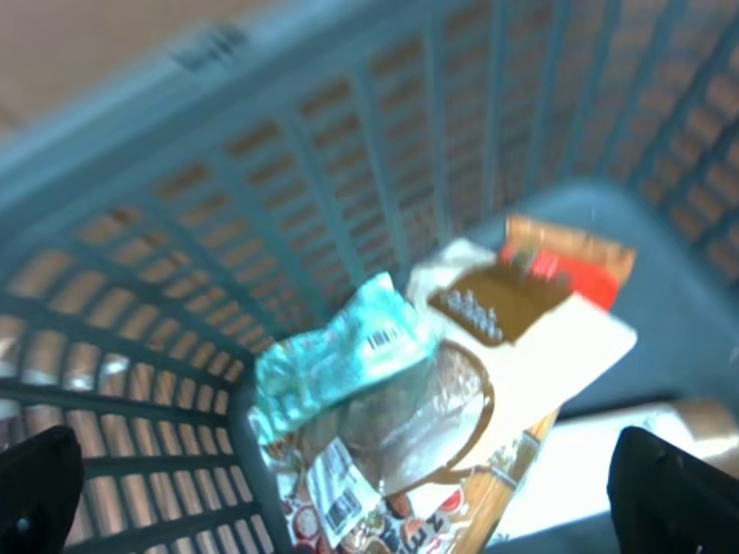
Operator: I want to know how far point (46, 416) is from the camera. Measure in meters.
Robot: 0.206 m.
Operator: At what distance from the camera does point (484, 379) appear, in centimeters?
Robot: 29.7 cm.
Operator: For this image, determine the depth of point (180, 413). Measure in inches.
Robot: 12.0 in.
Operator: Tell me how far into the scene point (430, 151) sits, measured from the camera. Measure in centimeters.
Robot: 28.9 cm.
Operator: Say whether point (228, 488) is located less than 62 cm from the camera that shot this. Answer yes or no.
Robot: Yes.
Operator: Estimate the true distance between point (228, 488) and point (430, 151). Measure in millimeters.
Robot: 245 mm.
